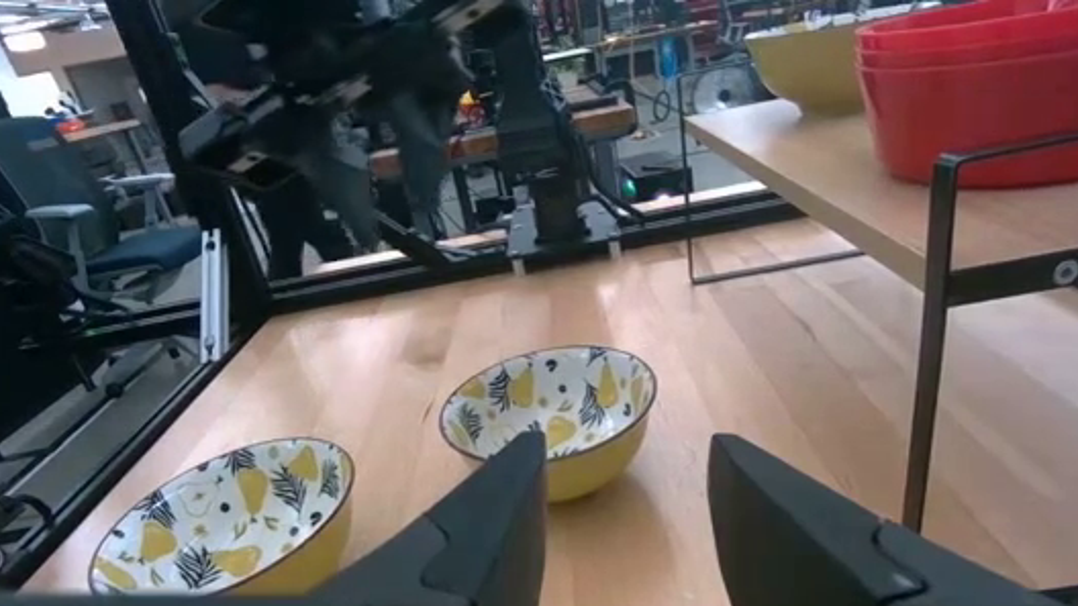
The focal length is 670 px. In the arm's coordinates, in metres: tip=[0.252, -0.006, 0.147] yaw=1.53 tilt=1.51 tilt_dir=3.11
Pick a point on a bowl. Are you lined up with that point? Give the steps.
Bowl: pixel (235, 531)
Going straight down, the gripper lands: below the picture
Error right in the picture: about -0.219 m
Error up in the picture: about 0.205 m
Picture right, in the arm's axes = (cos(yaw), sin(yaw)) = (cos(1.53), sin(1.53)) = (0.041, 0.999)
Picture up, in the arm's axes = (-sin(yaw), cos(yaw)) = (-0.999, 0.041)
Move = error right * picture right + error up * picture up = -0.219 * (0.041, 0.999) + 0.205 * (-0.999, 0.041) = (-0.214, -0.210) m
New position = tip + move = (0.252, -0.006) + (-0.214, -0.210) = (0.038, -0.216) m
Length of the move = sqrt((-0.214)^2 + (-0.210)^2) = 0.300 m
Lined up (within 0.02 m)? 0.300 >= 0.02, so no
